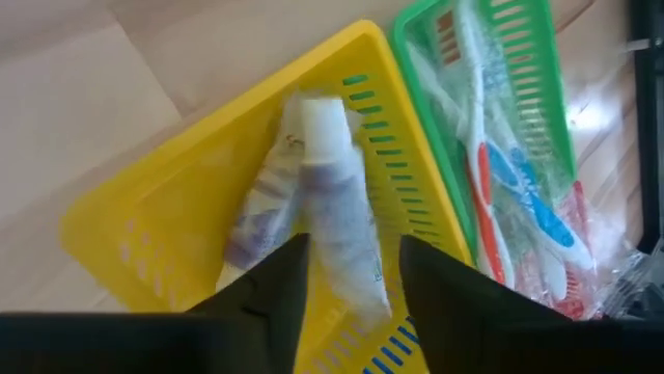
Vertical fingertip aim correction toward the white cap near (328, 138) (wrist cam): Up.
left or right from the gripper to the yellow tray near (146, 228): Left.
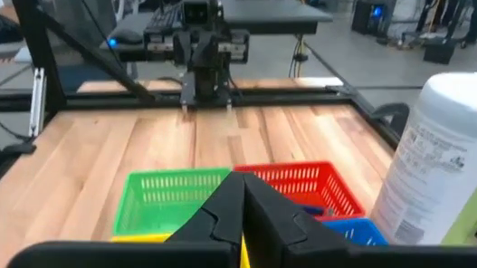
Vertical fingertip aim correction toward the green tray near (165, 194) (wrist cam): Down.
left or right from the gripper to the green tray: Left.
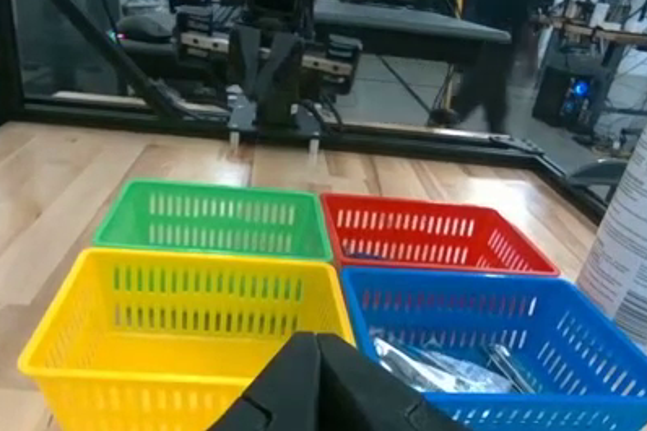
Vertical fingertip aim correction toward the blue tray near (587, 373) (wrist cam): Down.
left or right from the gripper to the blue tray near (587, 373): Right.
